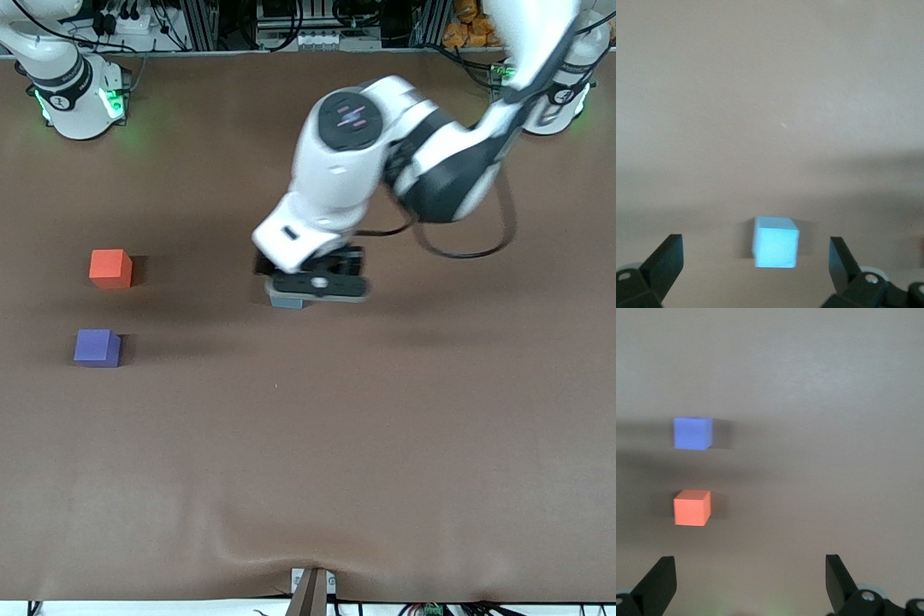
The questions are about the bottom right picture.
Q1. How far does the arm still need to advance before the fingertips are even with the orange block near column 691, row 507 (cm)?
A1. 36.6 cm ahead.

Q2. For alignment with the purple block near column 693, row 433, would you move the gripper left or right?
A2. left

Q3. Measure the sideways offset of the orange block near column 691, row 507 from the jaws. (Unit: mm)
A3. 145 mm left, more or less.

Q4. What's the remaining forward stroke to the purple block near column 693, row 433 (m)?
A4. Estimated 0.339 m.

